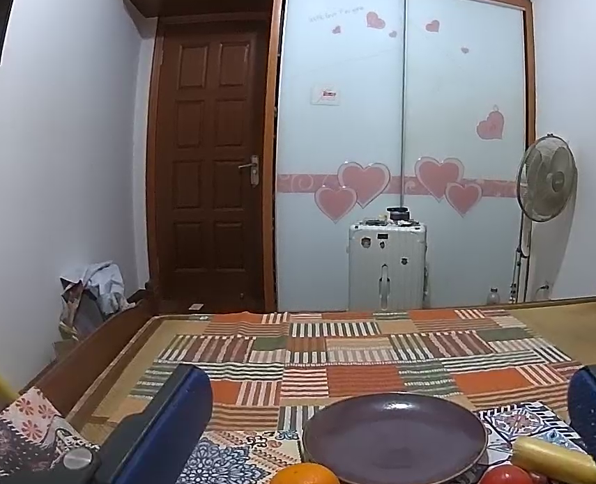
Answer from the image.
depth of pixel (93, 171)

2.24 meters.

Given pixel (530, 35) and pixel (247, 364), return the one farther from the camera.

Pixel (530, 35).

Pixel (523, 306) is how far from the camera?

1.50 meters.

How far does the camera sit from pixel (339, 468)?

0.38 meters.

Where along the depth axis is pixel (589, 478), counting from the camera?

0.28 meters.

